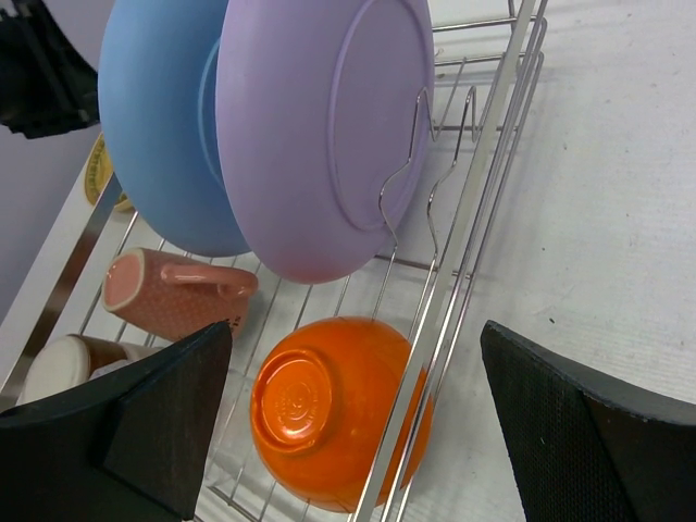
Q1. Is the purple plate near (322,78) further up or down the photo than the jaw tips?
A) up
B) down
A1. A

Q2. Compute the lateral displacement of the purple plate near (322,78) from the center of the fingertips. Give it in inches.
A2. left: 0.5 in

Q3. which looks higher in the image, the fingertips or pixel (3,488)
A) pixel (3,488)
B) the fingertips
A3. B

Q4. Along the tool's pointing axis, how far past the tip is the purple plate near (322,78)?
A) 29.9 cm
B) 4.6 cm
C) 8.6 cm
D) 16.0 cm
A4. C

